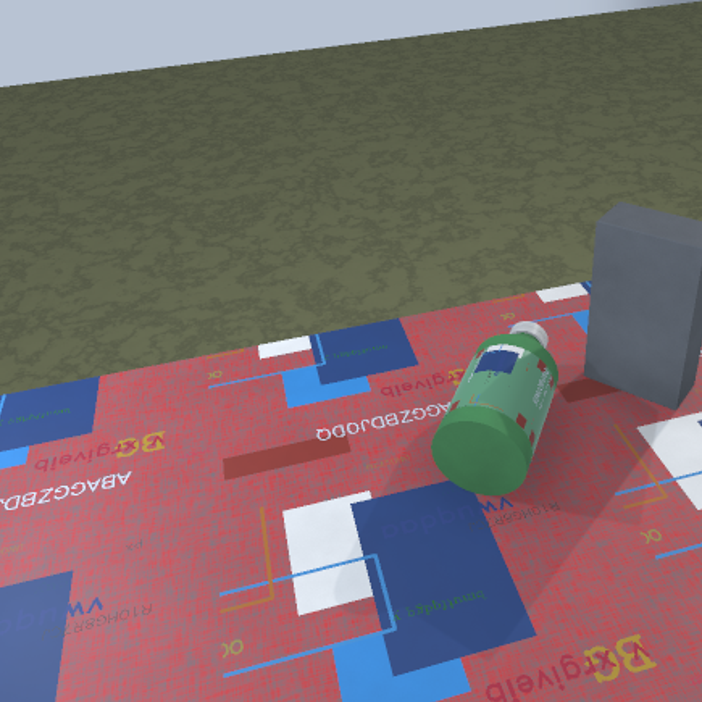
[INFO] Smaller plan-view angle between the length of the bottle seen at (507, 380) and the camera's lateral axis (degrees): 66
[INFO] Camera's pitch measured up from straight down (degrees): 54
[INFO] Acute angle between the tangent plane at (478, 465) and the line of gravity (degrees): 0
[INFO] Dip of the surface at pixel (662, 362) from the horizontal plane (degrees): 90
